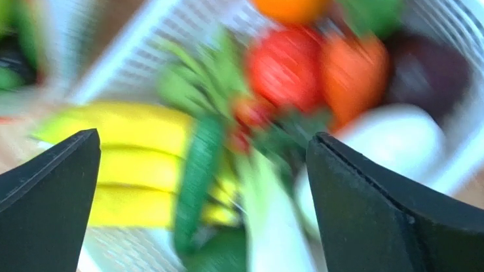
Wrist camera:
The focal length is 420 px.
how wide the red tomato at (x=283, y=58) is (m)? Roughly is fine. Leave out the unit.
0.06

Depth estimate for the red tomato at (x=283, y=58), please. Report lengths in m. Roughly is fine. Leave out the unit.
0.33

